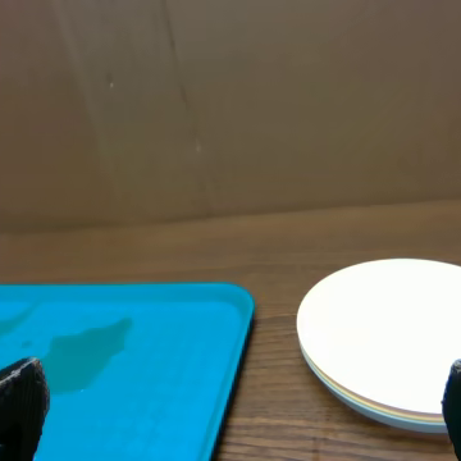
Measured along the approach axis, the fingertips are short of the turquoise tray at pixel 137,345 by 24.2 cm.
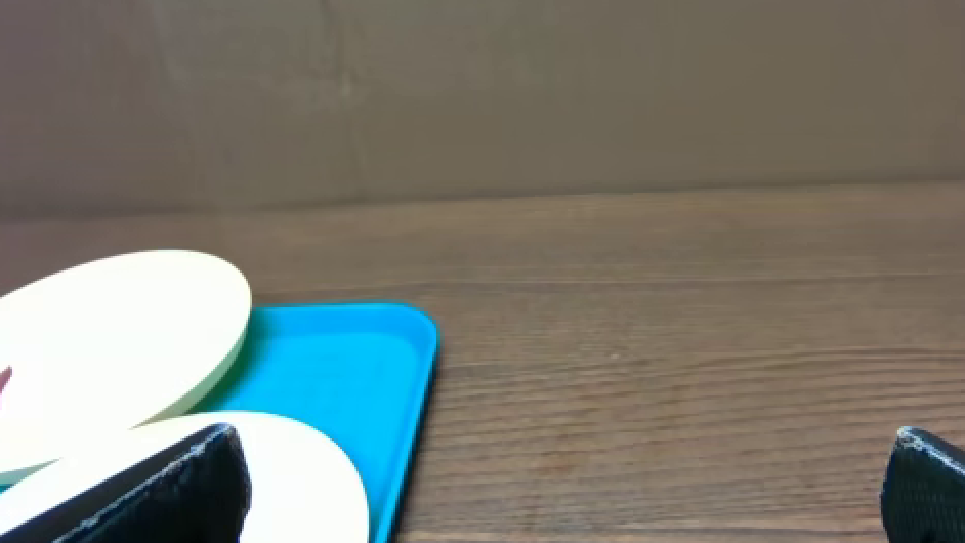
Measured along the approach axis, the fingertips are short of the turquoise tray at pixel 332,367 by 25.7 cm.
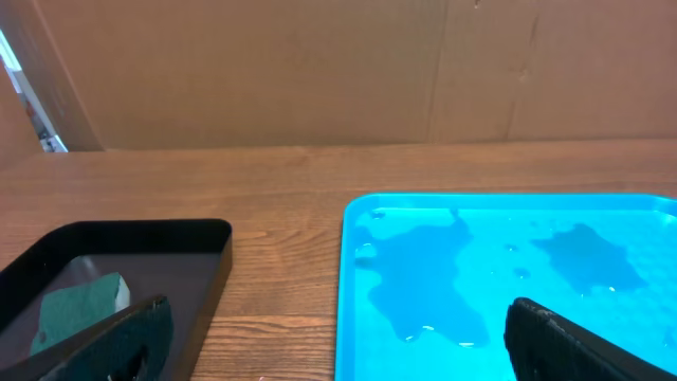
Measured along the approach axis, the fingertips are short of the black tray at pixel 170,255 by 22.4 cm.
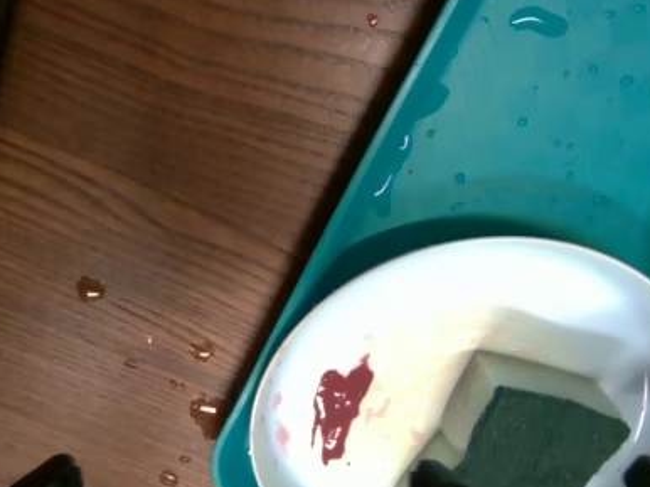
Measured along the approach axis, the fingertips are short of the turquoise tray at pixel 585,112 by 13.2 cm.
